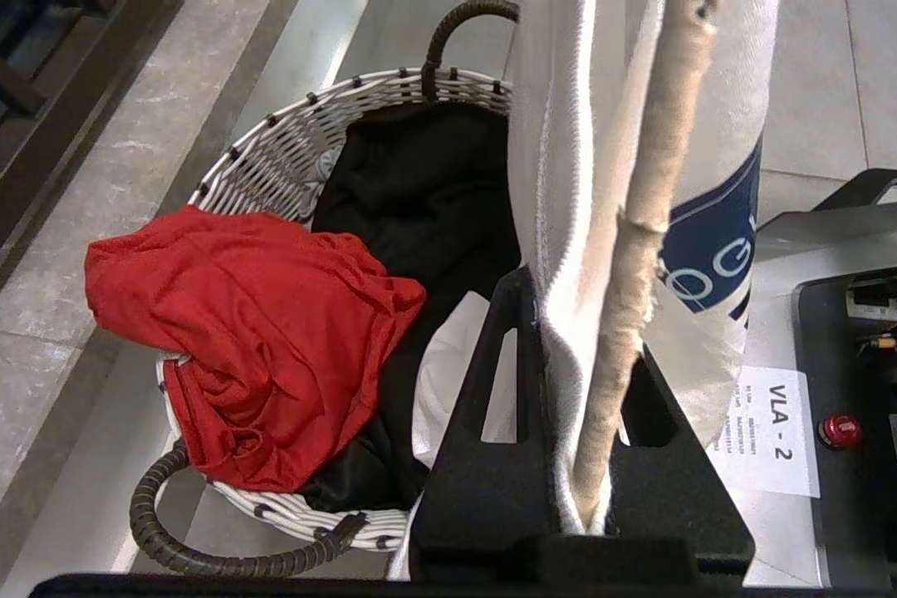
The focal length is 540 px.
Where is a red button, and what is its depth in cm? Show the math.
Pixel: (839, 430)
Edge pixels: (818, 434), (861, 429)
Apparent size = √((861 - 818)² + (434 - 429)²) = 43 px
Real size ≈ 3.4 cm
Depth = focal length · real size / apparent size = 540 · 3.4 / 43 = 42.7 cm
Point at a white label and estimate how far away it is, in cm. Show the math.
Pixel: (769, 432)
Edge pixels: (760, 491), (776, 368)
Apparent size = √((776 - 760)² + (491 - 368)²) = 124 px
Real size ≈ 10.4 cm
Depth = focal length · real size / apparent size = 540 · 10.4 / 124 = 45.3 cm
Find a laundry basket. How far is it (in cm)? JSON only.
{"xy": [280, 158], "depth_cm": 47.4}
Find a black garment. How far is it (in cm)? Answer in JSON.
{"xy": [420, 200], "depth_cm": 43.7}
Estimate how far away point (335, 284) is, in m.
0.362
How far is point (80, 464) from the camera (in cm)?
44.8
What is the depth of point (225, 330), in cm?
33.9
